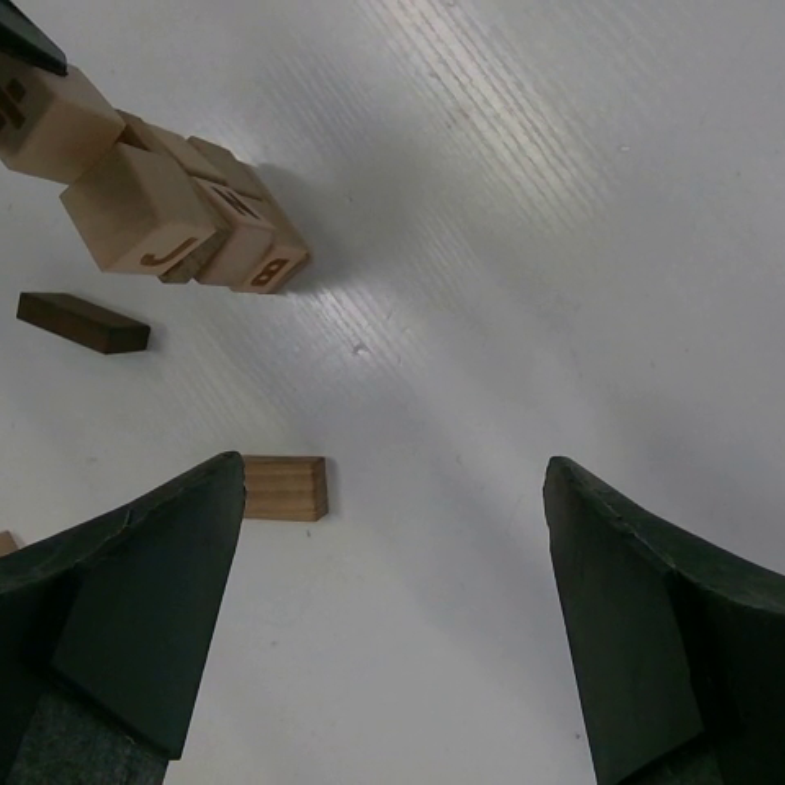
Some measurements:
tool tip to the dark brown block @ (69, 318) along axis (millimeters) ... 151
L/R of the tan cube @ (48, 123) w.r.t. gripper ... left
the tan cube @ (48, 123) z distance from camera (millimeters) ... 194
side offset the dark brown block @ (69, 318) (millimeters; positive means right) ... -170
